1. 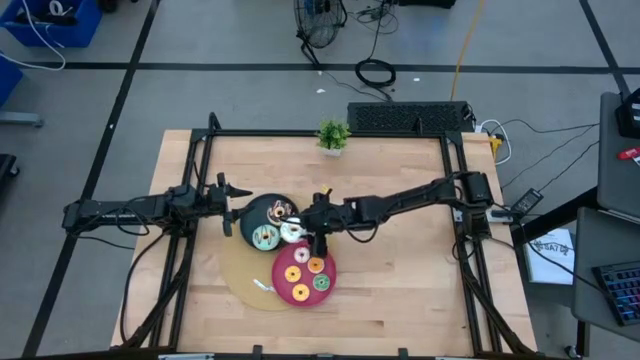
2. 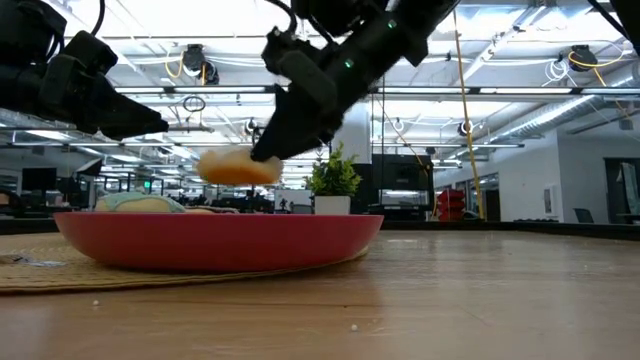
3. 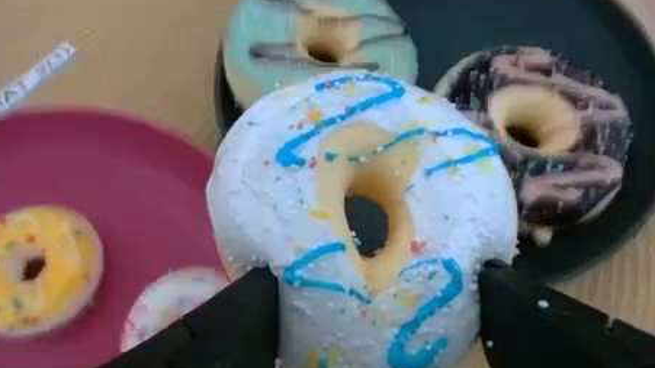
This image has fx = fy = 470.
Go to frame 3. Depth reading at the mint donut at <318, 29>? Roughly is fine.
around 20 cm
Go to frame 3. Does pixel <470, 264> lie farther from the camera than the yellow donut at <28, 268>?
no
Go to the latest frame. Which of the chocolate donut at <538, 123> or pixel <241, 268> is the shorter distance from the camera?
pixel <241, 268>
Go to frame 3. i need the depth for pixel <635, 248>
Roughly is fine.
around 20 cm
